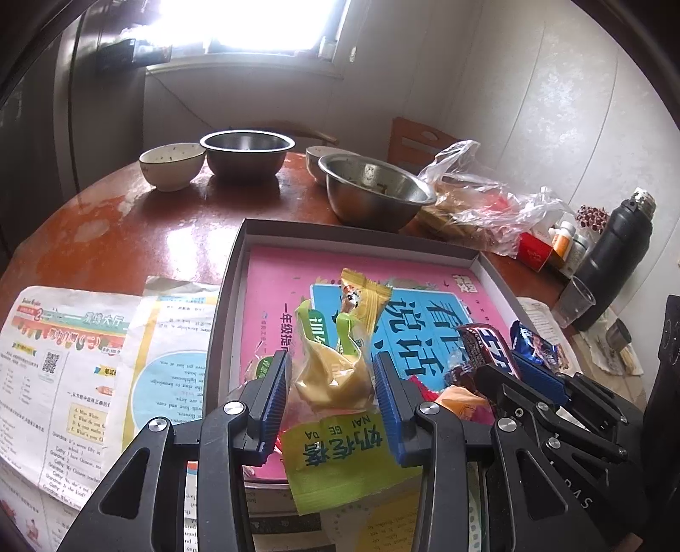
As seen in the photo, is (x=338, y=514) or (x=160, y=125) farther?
(x=160, y=125)

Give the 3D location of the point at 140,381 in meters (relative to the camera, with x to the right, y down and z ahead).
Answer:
(-0.137, 0.064, 0.140)

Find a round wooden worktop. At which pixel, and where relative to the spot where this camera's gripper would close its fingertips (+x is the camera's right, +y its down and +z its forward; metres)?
(139,228), offset (-0.245, -0.113, 0.126)

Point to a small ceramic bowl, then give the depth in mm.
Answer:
(171,162), 281 mm

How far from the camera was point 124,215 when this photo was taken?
26.8cm

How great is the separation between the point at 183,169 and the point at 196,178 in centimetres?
7.9

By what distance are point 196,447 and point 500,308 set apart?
0.329 m

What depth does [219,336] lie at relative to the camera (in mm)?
155

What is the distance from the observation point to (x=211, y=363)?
0.436 feet

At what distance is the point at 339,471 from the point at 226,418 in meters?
0.058

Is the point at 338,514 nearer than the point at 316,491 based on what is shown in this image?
No

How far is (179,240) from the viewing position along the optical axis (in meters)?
0.257

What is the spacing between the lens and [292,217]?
1.122ft

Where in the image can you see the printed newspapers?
(63, 361)

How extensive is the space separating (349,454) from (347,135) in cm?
133.8

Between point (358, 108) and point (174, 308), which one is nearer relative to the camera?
point (174, 308)

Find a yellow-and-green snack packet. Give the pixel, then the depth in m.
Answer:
(335, 407), 0.102 m

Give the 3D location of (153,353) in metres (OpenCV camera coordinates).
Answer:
(-0.135, 0.046, 0.158)

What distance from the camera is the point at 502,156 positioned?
0.861 metres

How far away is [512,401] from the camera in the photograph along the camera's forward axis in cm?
10.3

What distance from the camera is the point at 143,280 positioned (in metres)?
0.204
